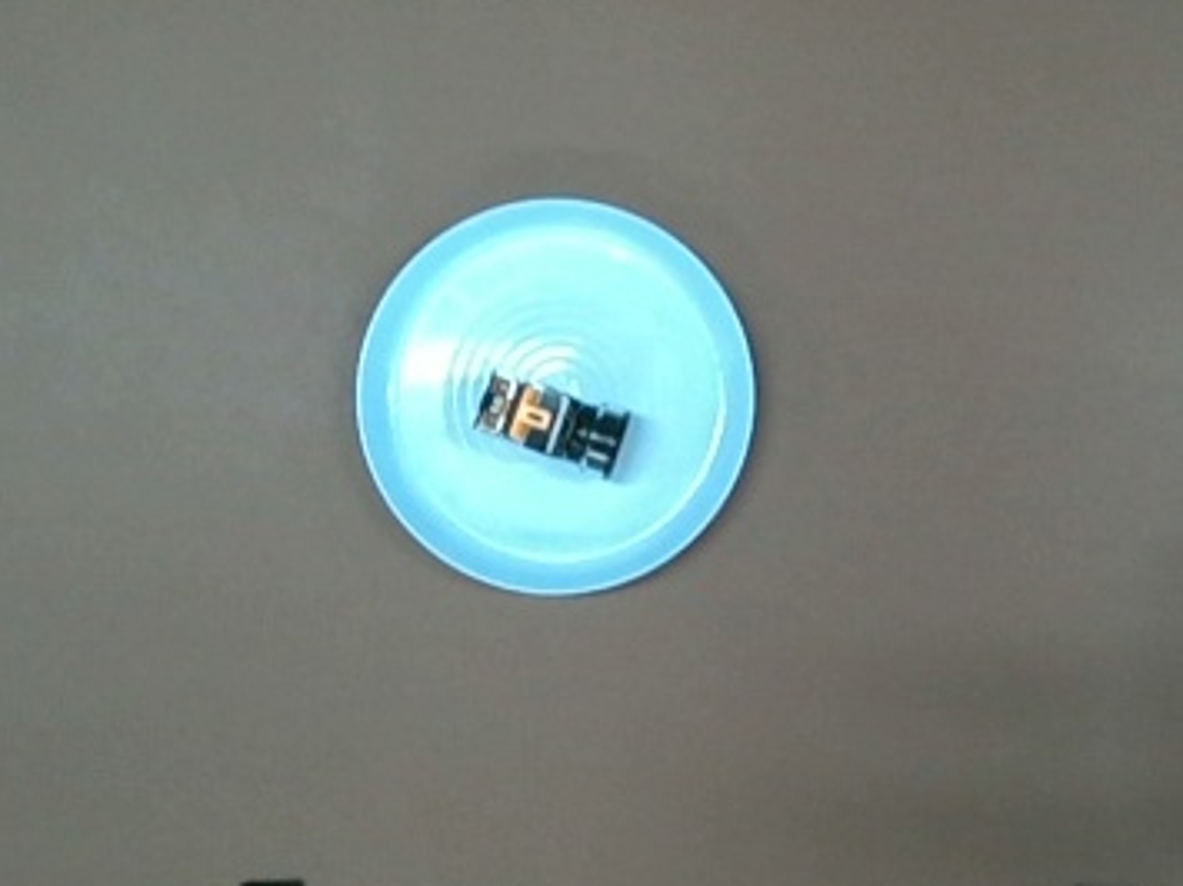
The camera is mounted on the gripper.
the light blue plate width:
18.7 cm
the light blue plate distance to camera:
62.2 cm
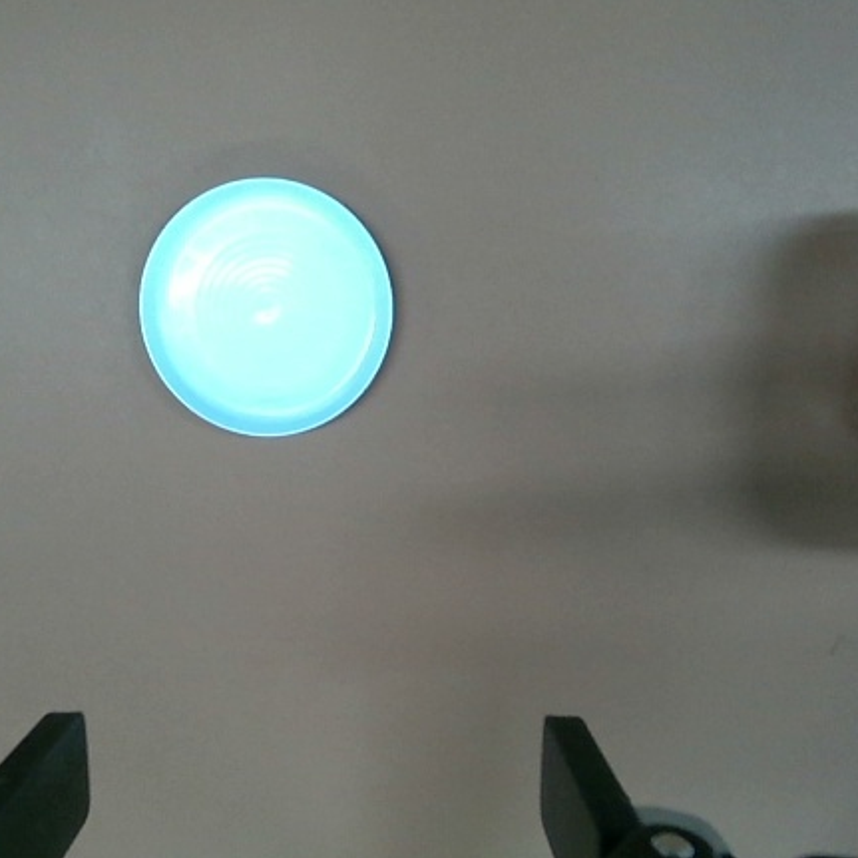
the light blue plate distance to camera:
57.4 cm
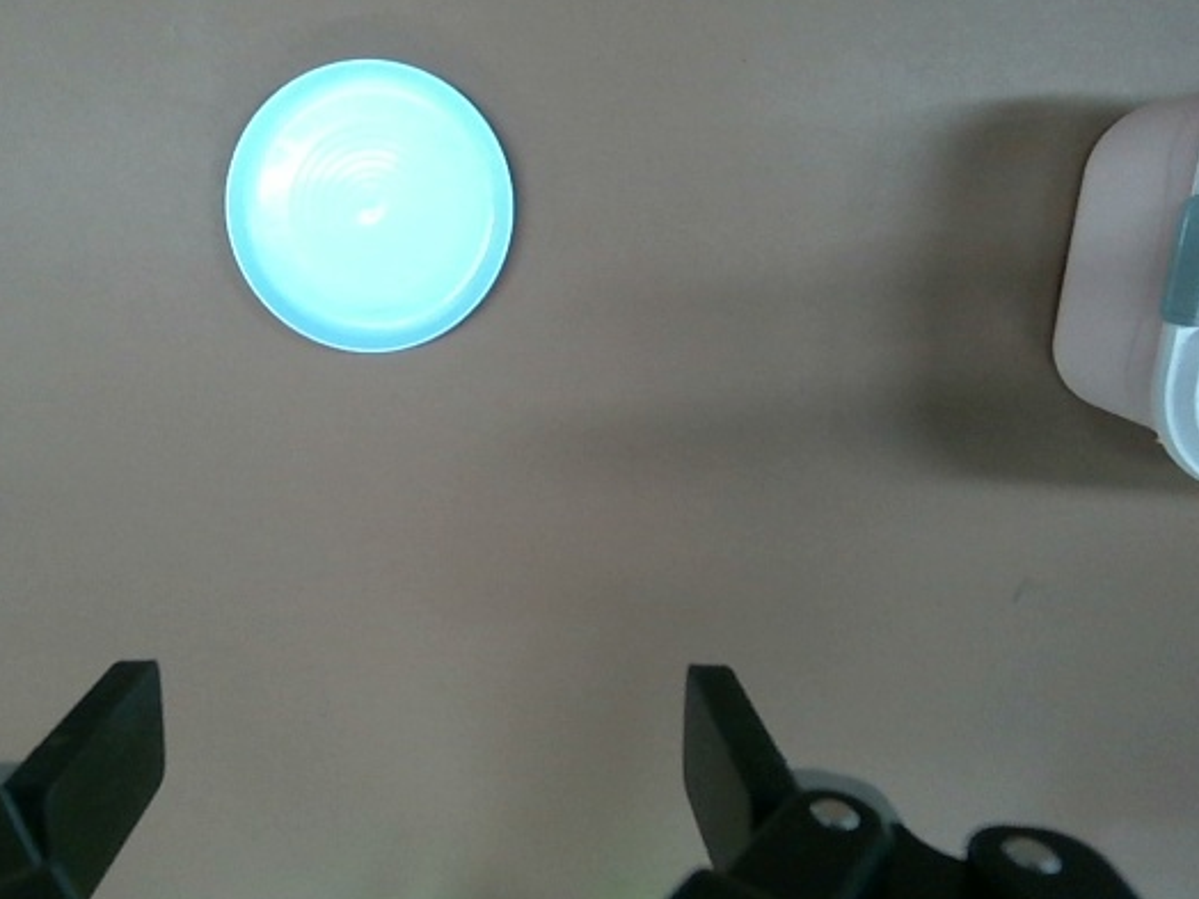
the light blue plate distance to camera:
58.0 cm
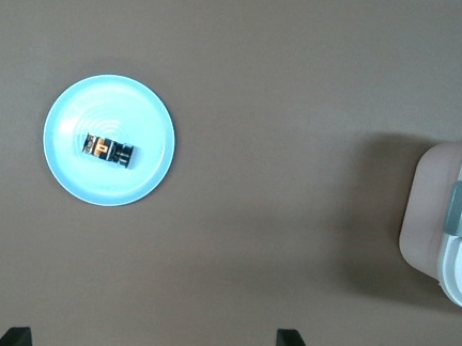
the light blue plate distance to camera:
60.0 cm
